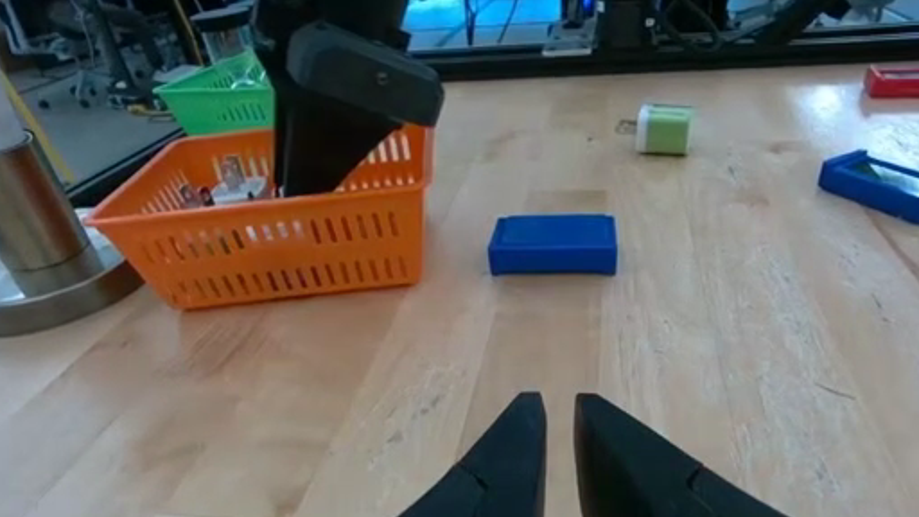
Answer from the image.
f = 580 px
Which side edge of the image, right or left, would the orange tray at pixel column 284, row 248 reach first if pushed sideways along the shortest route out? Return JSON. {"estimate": "left"}
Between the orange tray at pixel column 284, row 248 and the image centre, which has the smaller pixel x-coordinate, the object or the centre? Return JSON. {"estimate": "the object"}
